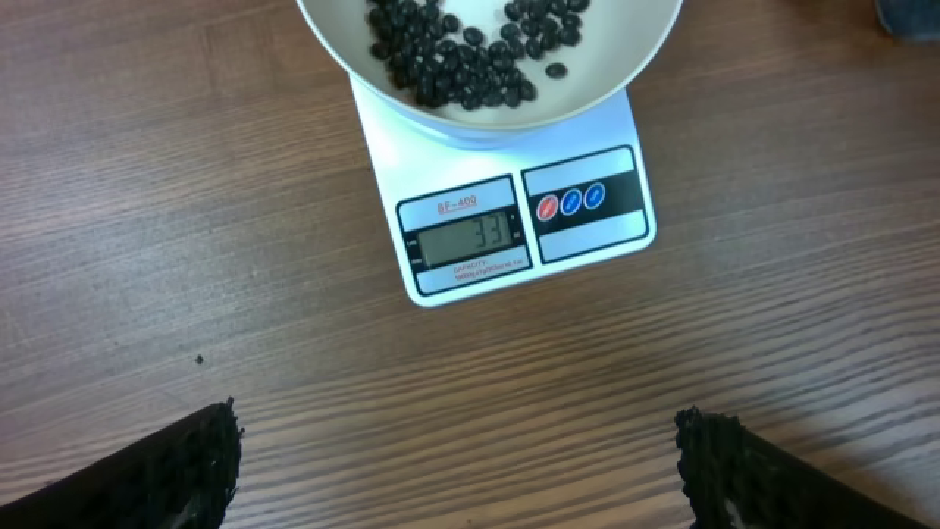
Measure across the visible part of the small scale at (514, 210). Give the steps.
Actual span: about 15.1 cm
Opposite edges: (382, 197), (636, 130)
Apparent span = sqrt((636 - 382)^2 + (197 - 130)^2) = 263 px
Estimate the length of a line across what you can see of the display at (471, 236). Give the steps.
Actual span: about 5.0 cm
Opposite edges: (422, 250), (507, 227)
Apparent span = sqrt((507 - 422)^2 + (250 - 227)^2) = 88 px
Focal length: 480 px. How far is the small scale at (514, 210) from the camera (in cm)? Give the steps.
Distance from the camera = focal length * actual span / apparent span = 480 * 15.1 / 263 = 27.6 cm
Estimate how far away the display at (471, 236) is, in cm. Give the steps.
Distance from the camera = focal length * actual span / apparent span = 480 * 5.0 / 88 = 27.3 cm
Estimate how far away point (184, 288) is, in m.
0.28
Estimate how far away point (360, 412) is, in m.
0.28
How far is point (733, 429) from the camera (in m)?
0.08
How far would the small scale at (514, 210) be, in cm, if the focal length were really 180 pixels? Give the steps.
Distance from the camera = focal length * actual span / apparent span = 180 * 15.1 / 263 = 10.3 cm
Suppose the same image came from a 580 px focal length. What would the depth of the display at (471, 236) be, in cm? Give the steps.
Distance from the camera = focal length * actual span / apparent span = 580 * 5.0 / 88 = 33.0 cm
